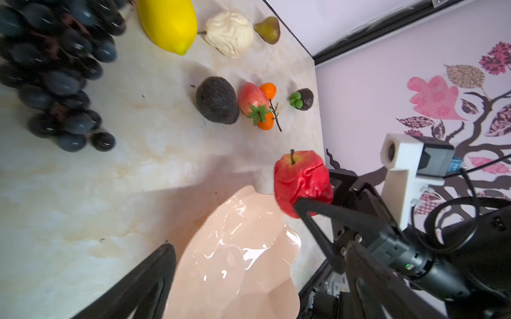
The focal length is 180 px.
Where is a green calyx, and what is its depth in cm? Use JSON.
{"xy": [258, 115], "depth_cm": 33.4}
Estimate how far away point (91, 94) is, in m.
0.178
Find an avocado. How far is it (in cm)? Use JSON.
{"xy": [215, 95], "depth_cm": 23.7}
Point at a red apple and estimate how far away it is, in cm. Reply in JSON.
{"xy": [300, 176], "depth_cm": 19.4}
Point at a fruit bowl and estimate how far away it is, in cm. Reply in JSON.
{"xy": [233, 280], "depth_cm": 28.1}
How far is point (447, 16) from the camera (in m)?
0.553
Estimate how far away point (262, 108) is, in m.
0.324
